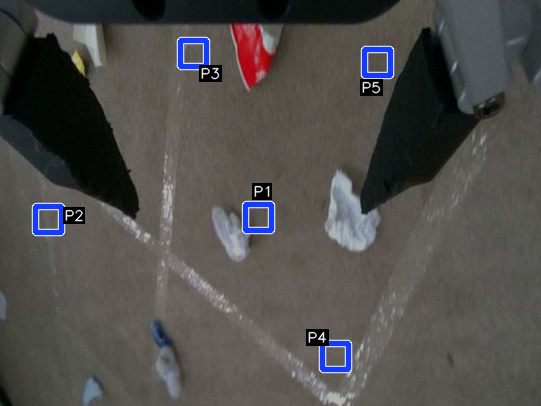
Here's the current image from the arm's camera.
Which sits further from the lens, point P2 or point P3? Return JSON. {"estimate": "point P2"}
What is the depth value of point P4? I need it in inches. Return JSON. {"estimate_in": 22.8}
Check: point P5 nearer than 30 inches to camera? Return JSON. {"estimate": true}
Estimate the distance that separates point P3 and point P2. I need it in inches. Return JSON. {"estimate_in": 35.2}
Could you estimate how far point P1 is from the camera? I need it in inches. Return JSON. {"estimate_in": 22.8}
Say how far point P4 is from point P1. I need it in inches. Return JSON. {"estimate_in": 10.8}
